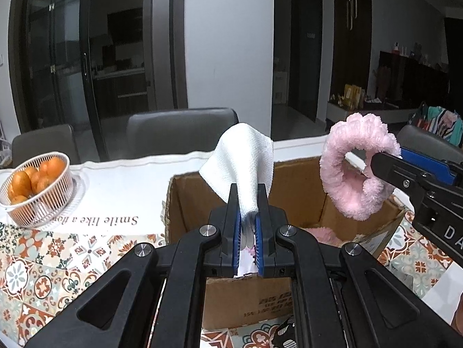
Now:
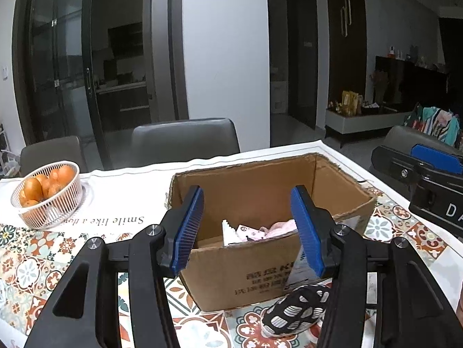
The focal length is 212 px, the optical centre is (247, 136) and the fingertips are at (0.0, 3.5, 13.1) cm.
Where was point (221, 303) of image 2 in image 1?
[225, 321]
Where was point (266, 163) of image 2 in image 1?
[279, 165]
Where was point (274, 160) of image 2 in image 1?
[288, 161]
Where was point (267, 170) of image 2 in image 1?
[280, 172]
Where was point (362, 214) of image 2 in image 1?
[390, 229]
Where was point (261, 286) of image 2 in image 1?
[274, 307]
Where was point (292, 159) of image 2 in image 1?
[307, 161]
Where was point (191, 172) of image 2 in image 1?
[192, 174]
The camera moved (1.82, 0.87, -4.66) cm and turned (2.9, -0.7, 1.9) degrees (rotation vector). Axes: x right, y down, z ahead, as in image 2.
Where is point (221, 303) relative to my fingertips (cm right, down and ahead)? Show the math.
In image 1: (225, 321)
Lens distortion: too large to triangulate
Depth by eye ≈ 20.3 cm
Right of the camera ≈ -3.3 cm
Down from the camera ≈ 20.9 cm
From the fingertips = (right, down, depth) - fingertips = (-3.3, 20.9, 20.3) - (0.0, 3.5, 13.1) = (-3.3, 17.4, 7.2) cm
Is that point where the fingertips would close? no
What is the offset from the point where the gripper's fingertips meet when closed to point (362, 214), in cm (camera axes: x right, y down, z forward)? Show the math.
In image 1: (390, 229)
Lens distortion: too large to triangulate
Depth by eye ≈ 20.3 cm
Right of the camera ≈ 13.1 cm
Down from the camera ≈ 8.8 cm
From the fingertips = (right, down, depth) - fingertips = (13.1, 8.8, 20.3) - (0.0, 3.5, 13.1) = (13.1, 5.3, 7.2) cm
Is that point where the fingertips would close? no
